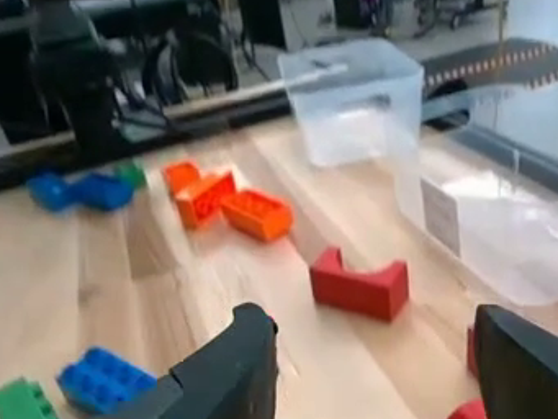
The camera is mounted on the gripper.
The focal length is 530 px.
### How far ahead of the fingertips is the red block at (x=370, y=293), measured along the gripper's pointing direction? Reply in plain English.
Moving straight along its axis, the tool tip reaches the level of the red block at (x=370, y=293) after 216 mm.

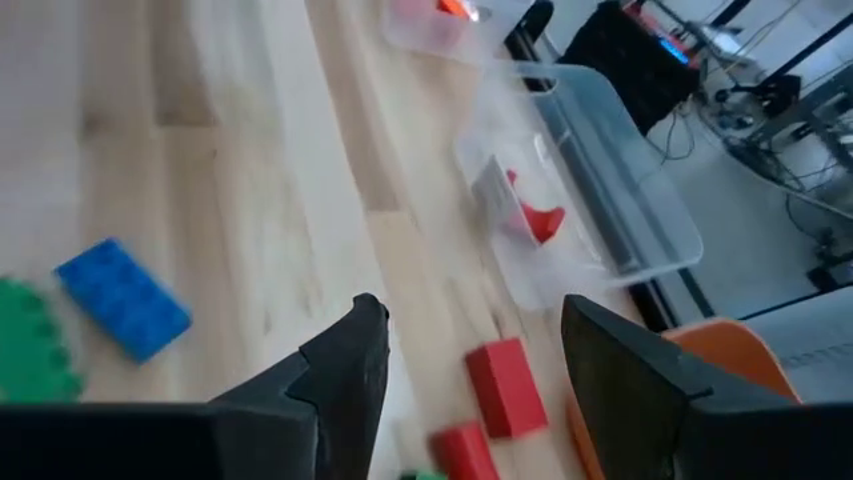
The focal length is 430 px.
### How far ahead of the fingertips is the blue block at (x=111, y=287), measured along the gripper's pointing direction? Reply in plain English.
Moving straight along its axis, the tool tip reaches the level of the blue block at (x=111, y=287) after 109 mm.

